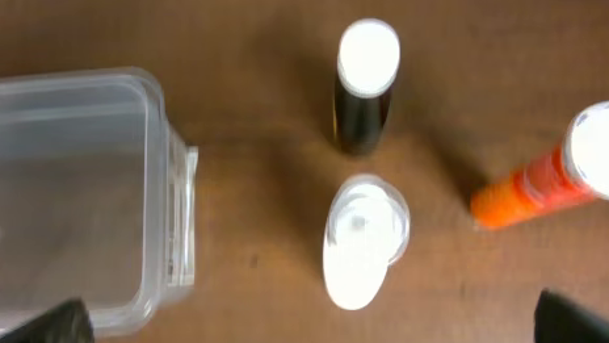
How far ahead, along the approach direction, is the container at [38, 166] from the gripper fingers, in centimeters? 22
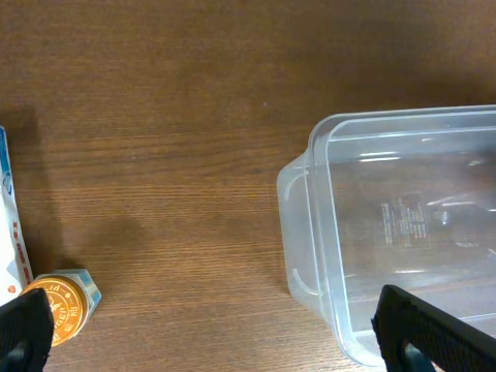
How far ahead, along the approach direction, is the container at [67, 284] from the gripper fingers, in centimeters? 8
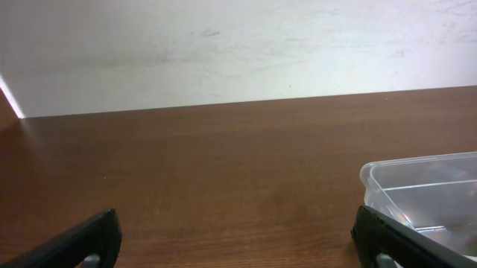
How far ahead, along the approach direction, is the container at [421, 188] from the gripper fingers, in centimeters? 13
